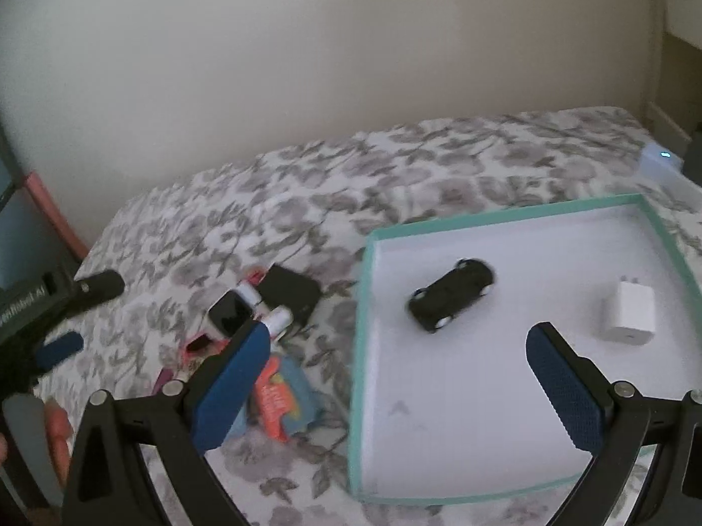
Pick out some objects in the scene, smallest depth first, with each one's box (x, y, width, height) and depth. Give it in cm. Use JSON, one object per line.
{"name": "white charger adapter", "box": [602, 278, 54, 67], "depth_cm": 17.6}
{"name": "orange and blue packet", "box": [254, 354, 68, 88], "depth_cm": 20.2}
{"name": "black toy car", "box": [408, 259, 87, 74], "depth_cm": 22.7}
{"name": "small white cylinder", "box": [260, 306, 33, 32], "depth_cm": 23.7}

